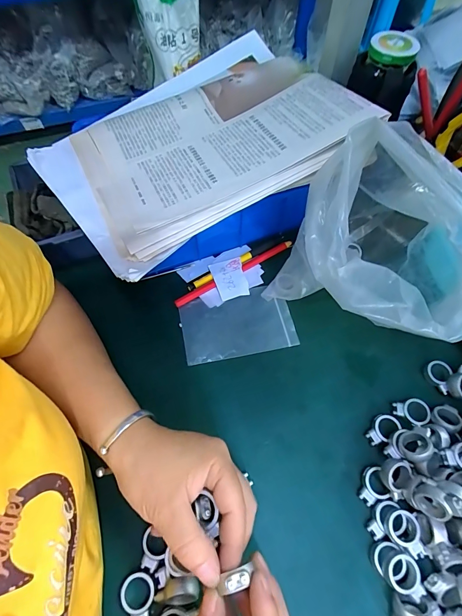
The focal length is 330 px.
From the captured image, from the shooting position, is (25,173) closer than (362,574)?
No

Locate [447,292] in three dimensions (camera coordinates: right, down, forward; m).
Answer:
(0.196, -0.014, 0.294)

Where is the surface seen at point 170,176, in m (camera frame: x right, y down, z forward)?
(-0.063, -0.138, 0.339)

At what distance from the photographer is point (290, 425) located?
325 mm

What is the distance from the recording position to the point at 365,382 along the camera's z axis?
1.128ft

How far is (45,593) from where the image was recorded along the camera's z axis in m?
0.175

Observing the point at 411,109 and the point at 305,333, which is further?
the point at 411,109

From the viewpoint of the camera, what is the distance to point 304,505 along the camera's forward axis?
0.290 m

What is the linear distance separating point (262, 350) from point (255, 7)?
1657mm

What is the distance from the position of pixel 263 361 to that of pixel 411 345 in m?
0.162

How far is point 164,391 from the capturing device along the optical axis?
13.47 inches

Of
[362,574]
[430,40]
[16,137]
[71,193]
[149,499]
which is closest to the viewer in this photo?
[149,499]

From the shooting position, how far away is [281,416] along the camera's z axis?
329 millimetres

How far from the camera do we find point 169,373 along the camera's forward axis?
34.9 centimetres

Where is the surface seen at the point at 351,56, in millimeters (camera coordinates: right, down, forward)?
(135, -282, 364)

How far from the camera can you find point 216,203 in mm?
301

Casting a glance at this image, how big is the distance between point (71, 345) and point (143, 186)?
17.7 cm

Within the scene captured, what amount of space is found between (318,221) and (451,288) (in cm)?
13.4

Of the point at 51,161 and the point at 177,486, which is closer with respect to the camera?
the point at 177,486

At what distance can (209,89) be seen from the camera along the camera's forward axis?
0.403 meters

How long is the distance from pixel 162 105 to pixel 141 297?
0.235 m

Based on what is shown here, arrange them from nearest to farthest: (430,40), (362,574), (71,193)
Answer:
(362,574) < (71,193) < (430,40)

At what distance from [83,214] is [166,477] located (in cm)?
26.3
